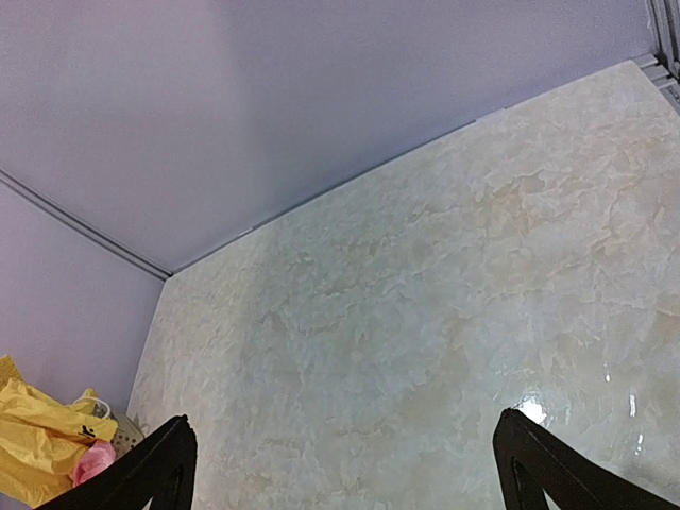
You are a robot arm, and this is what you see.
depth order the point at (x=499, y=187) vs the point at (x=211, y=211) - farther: The point at (x=211, y=211).
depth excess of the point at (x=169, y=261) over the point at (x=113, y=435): 35.6 centimeters.
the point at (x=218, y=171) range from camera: 58.9 centimeters.
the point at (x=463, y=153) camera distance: 41.3 centimeters.
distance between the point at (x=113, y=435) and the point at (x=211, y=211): 49.5 centimeters.
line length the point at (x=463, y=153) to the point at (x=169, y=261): 79.8 centimeters.
